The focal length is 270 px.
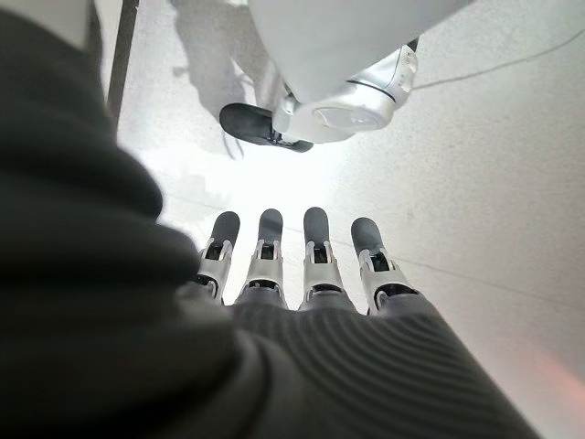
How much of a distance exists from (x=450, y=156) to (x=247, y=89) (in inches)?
16.05

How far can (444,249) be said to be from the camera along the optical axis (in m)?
0.583

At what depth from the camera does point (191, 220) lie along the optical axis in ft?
1.785

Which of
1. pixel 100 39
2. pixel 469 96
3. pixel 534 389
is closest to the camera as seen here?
pixel 100 39

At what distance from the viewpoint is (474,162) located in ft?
1.753

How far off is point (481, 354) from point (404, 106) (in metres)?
0.624

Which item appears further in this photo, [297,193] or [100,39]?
[297,193]

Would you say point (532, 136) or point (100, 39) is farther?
point (532, 136)

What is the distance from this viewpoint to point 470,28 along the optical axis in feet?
1.537

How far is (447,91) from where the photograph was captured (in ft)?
1.628

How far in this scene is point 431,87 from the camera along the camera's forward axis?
0.493m

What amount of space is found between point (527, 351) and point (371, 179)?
0.620 meters

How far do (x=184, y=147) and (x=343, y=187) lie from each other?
12.29 inches

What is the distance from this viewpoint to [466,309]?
626 millimetres

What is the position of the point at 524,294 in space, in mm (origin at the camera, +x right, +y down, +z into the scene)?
(590, 168, 622)

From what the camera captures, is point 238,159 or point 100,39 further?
point 238,159

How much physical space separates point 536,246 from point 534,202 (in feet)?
0.340

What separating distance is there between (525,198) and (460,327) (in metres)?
0.318

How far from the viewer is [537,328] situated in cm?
65.1

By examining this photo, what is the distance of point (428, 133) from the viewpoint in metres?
0.516

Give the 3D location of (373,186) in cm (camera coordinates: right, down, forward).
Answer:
(20.6, -7.1, 53.9)

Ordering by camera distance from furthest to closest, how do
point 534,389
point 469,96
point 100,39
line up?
point 534,389, point 469,96, point 100,39

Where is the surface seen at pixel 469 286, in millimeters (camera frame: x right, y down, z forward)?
(449, 145, 610)
